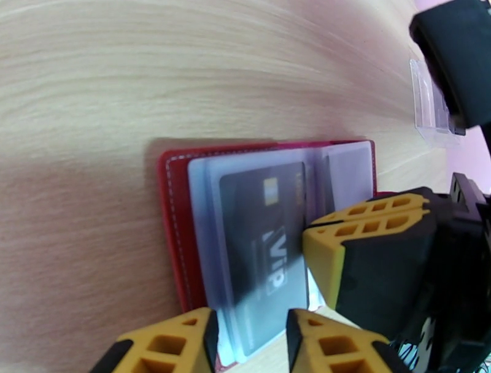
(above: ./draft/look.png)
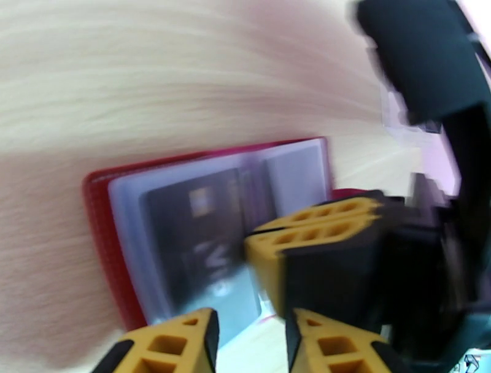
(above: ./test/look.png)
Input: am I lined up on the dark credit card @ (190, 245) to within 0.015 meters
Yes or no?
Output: no
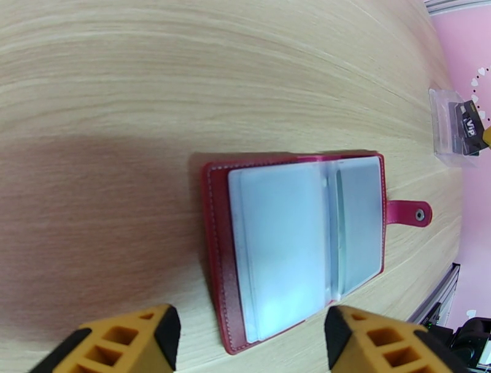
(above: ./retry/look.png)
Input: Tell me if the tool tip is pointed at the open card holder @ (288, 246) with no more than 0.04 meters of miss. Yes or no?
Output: yes
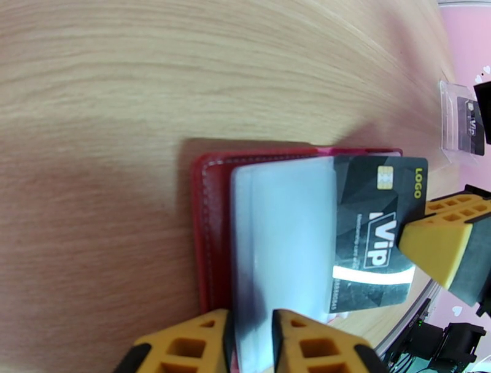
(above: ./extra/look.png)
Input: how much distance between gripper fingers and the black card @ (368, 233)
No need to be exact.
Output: Something like 0.07 meters.
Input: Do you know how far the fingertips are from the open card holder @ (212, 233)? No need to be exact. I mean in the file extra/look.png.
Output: Close to 0.04 meters.
